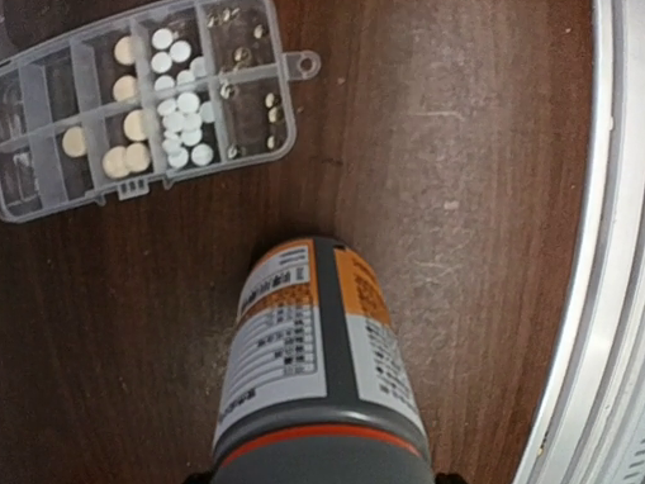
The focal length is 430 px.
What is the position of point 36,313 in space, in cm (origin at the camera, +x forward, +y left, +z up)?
(17.0, 13.7, -3.1)

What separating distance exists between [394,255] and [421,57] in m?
0.083

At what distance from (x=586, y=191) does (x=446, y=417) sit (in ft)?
0.428

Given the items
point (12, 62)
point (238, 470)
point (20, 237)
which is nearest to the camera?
point (238, 470)

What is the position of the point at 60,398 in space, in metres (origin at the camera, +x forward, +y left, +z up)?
(0.180, 0.135, -0.078)

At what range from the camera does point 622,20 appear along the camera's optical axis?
0.159 m

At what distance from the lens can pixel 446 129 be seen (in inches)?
6.55

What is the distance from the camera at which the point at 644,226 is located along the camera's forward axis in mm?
182

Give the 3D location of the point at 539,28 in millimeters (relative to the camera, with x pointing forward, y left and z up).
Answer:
(159, -96, 97)

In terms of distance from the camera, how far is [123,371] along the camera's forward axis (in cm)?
17.9

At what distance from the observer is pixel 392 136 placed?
0.166m

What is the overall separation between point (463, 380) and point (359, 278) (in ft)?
0.314

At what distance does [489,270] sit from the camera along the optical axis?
180mm

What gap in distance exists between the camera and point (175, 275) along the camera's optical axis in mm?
171

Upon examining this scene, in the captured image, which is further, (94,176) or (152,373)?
(152,373)

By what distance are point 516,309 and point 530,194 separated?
54 mm

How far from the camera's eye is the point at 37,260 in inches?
6.50

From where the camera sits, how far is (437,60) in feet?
0.525

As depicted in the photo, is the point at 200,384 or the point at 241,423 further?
the point at 200,384

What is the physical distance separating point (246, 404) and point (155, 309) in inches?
4.19

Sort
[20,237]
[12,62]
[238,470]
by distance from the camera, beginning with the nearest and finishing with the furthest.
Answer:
[238,470], [12,62], [20,237]

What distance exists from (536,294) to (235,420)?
15.9cm

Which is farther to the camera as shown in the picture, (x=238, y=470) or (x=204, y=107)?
(x=204, y=107)
